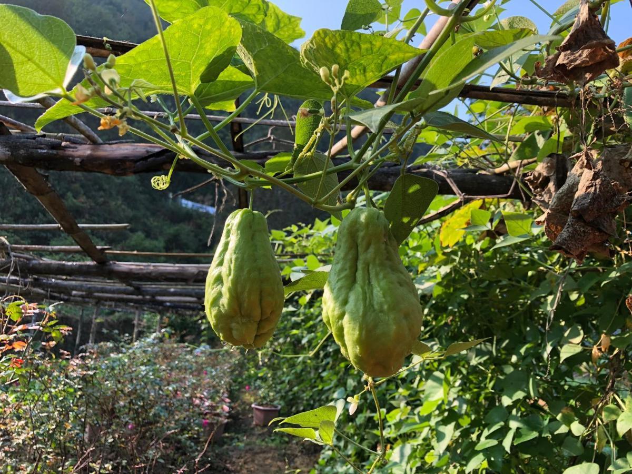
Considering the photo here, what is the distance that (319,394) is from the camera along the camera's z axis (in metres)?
3.31

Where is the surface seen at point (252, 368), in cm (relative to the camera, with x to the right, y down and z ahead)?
(-63, 131, 513)

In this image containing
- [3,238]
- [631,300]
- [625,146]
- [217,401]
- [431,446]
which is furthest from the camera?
[217,401]

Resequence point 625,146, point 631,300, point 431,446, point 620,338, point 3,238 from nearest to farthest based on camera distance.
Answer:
1. point 625,146
2. point 631,300
3. point 620,338
4. point 431,446
5. point 3,238

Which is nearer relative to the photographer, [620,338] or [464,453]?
[620,338]

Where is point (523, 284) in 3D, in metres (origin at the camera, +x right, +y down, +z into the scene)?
(0.43, 0.10, 1.07)

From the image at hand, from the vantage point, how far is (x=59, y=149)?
1.21 m

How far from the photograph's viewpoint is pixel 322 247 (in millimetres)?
2352

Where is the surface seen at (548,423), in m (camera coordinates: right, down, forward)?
(0.46, 0.37, 1.03)

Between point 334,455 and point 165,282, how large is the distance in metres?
1.23

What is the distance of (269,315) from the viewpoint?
12.9 inches

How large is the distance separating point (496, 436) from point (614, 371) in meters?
0.30

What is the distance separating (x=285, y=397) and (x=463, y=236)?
3.60m

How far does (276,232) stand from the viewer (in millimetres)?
2471

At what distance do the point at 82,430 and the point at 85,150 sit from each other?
157cm

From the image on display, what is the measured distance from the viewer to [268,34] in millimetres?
334

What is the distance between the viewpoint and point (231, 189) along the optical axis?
425 centimetres

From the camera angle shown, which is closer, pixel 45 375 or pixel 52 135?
pixel 52 135

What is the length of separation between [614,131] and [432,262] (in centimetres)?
68

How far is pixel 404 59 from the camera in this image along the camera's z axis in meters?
0.32

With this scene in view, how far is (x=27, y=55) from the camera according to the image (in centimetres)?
26

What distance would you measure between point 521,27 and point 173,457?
3256 millimetres

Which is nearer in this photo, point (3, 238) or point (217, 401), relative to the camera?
point (3, 238)
